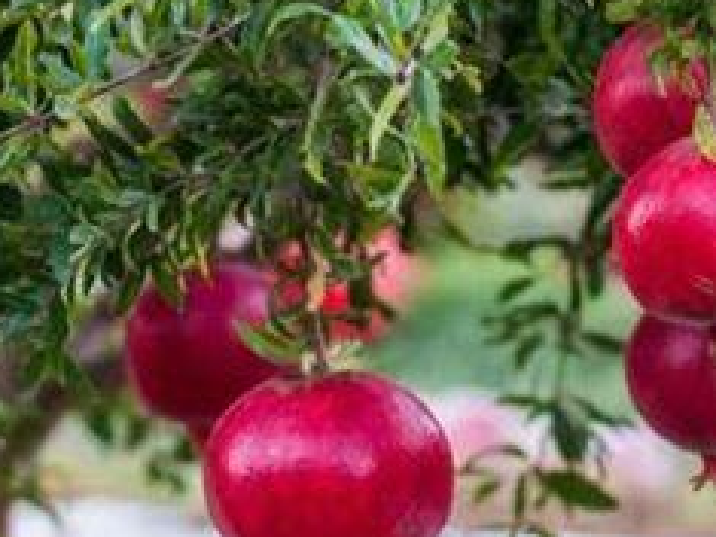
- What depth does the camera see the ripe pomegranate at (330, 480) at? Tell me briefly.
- Estimated at 1.38 m.
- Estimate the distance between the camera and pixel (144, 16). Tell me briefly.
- Around 1.31 m.
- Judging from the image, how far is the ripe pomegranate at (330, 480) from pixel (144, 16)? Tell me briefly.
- 0.19 m or so.
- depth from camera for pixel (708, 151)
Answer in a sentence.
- Its depth is about 1.32 m.
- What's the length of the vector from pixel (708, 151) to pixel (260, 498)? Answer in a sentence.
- It's about 0.21 m.
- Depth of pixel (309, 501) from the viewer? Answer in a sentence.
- The depth is 1.38 m.
